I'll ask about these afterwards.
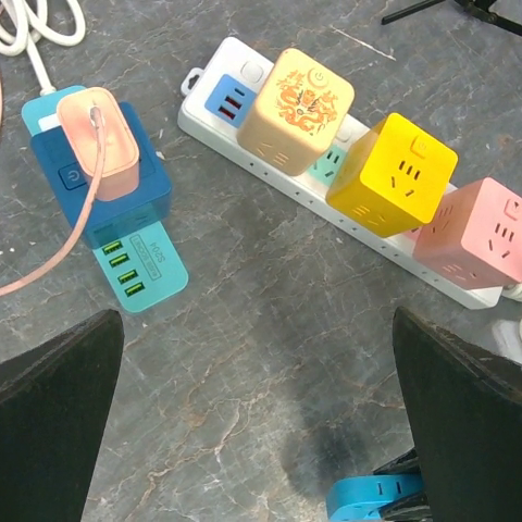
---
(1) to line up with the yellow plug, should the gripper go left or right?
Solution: Right
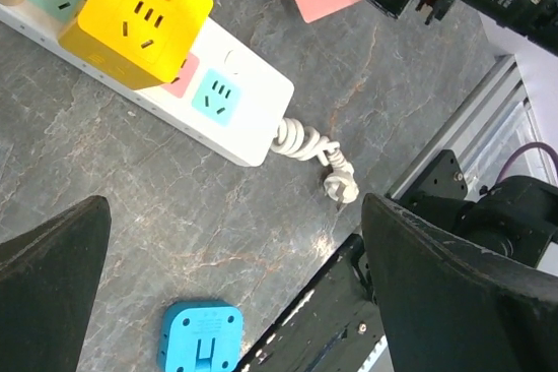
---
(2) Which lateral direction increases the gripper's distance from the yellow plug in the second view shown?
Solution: Right
